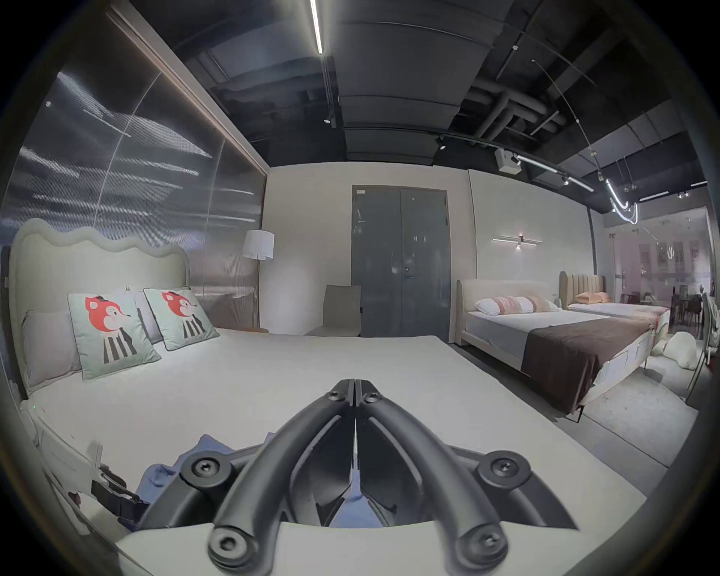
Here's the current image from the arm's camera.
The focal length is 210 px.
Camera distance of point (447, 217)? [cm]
Approximately 292.9 centimetres.
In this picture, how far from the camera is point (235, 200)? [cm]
Close to 220.1 centimetres.
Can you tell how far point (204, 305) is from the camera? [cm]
Its depth is about 173.2 centimetres.
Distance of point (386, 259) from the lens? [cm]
The camera is 294.2 centimetres from point (386, 259).
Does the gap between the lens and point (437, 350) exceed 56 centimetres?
yes
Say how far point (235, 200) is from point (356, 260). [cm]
Roughly 181.0 centimetres in a straight line.
